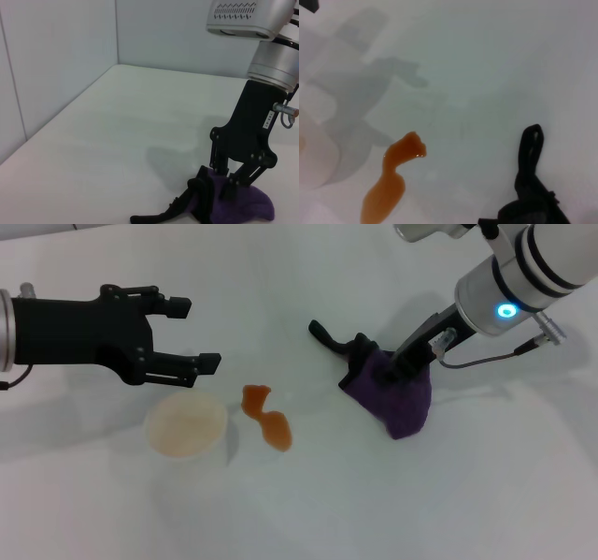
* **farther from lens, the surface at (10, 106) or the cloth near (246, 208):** the surface at (10, 106)
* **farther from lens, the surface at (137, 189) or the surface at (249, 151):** the surface at (137, 189)
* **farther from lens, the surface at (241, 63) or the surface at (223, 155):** the surface at (241, 63)
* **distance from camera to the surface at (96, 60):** 0.714 m
